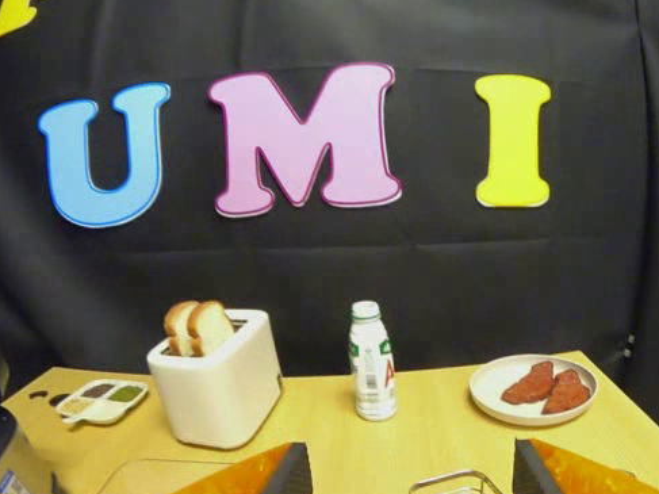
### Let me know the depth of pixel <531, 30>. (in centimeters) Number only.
77.5

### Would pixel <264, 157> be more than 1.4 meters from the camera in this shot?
No.

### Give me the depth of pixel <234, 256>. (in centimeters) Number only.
85.2

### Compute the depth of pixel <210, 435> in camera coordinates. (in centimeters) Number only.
54.4

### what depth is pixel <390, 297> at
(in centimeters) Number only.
86.0

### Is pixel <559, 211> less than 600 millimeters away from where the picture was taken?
No.

